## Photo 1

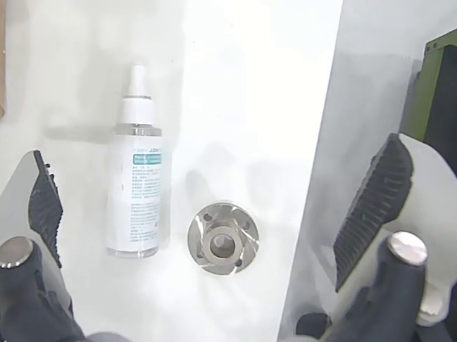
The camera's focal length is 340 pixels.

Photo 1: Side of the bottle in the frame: left.
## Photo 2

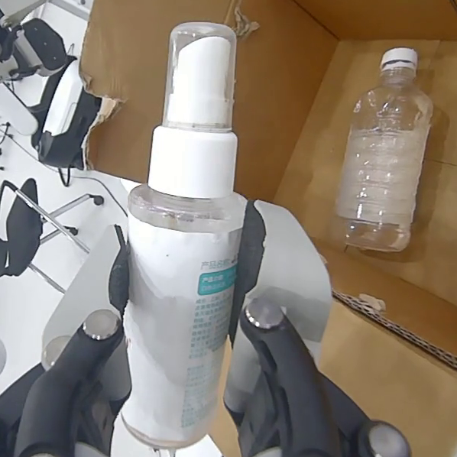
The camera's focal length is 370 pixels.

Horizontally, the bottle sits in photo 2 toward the right.
